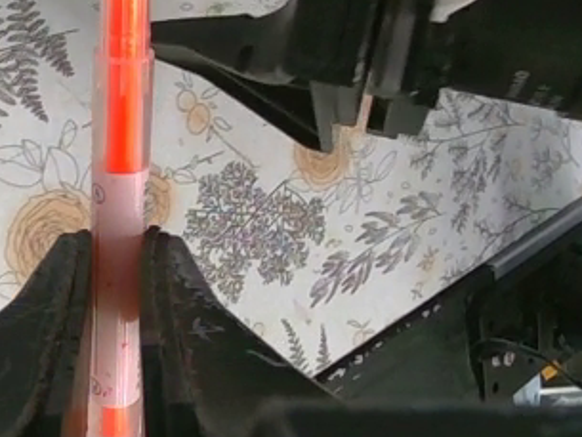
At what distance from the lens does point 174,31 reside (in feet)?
0.796

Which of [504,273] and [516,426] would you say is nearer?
[516,426]

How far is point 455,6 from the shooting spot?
0.188m

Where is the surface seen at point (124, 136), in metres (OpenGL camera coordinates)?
(-0.027, 0.013, -0.130)

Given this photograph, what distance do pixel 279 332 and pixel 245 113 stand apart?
0.104 metres

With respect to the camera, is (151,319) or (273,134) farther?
(273,134)

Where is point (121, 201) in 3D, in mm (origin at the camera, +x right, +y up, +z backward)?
(-28, 3, -134)

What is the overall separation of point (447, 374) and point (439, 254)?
2.76 inches

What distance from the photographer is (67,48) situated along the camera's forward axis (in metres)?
0.281

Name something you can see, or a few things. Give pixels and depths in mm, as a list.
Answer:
- pen (119, 105): 128 mm

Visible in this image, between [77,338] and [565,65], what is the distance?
0.151 metres

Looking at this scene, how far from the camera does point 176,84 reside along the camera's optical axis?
32.0 cm

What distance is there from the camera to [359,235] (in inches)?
16.46

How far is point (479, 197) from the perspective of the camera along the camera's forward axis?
0.495 m

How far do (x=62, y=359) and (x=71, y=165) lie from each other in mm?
215

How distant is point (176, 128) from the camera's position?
32.3 cm

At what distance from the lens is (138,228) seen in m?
0.137

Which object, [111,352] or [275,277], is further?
[275,277]
